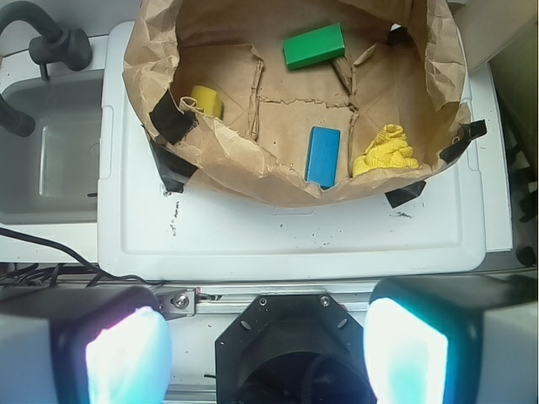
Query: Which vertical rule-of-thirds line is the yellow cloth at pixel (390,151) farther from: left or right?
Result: Left.
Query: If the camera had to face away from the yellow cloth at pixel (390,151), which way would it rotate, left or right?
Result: Left.
